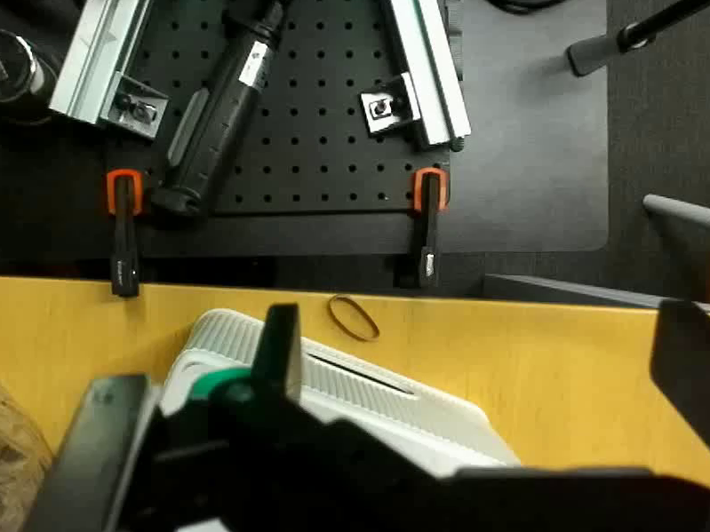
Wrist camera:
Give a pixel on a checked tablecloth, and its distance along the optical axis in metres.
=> can't see any checked tablecloth
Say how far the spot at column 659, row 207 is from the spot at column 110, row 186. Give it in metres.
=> 1.249 m
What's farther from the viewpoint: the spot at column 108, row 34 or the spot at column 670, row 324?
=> the spot at column 108, row 34
